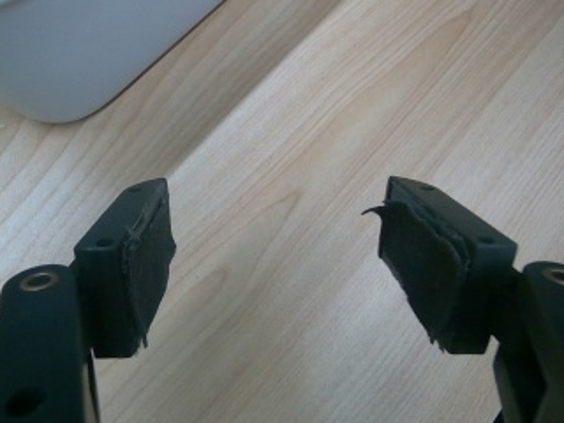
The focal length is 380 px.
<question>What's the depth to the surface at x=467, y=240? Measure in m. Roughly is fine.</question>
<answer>About 0.08 m.</answer>
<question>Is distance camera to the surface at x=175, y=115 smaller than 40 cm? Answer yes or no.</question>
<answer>Yes.</answer>
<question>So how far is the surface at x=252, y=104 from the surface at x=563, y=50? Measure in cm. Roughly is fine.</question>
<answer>About 17 cm.</answer>
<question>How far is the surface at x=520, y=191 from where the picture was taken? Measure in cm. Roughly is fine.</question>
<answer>About 19 cm.</answer>
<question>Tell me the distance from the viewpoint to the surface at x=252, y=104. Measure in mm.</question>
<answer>About 186 mm.</answer>
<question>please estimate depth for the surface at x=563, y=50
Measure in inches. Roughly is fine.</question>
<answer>About 9 in.</answer>
